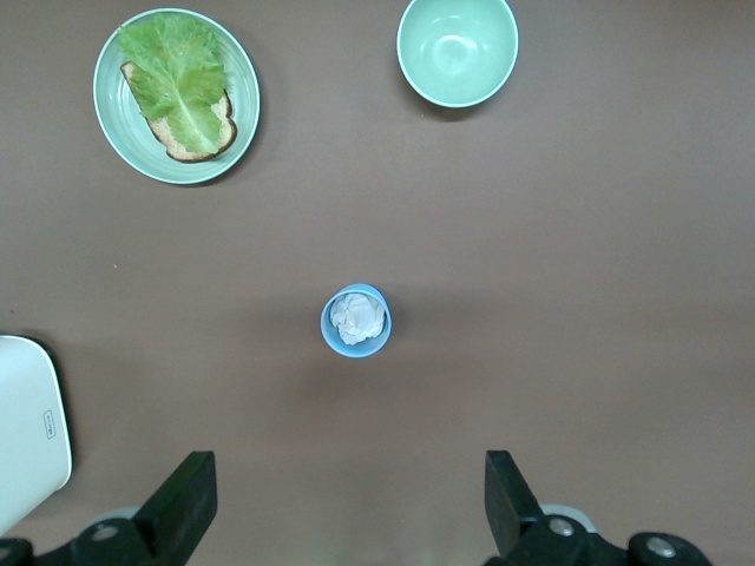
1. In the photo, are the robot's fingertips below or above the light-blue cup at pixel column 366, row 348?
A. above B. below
B
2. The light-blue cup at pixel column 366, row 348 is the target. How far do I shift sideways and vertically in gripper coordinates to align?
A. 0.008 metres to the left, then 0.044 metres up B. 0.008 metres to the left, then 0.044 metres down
B
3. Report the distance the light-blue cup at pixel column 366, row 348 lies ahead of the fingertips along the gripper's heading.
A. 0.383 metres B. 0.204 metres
A
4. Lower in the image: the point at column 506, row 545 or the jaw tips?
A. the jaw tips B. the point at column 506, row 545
B
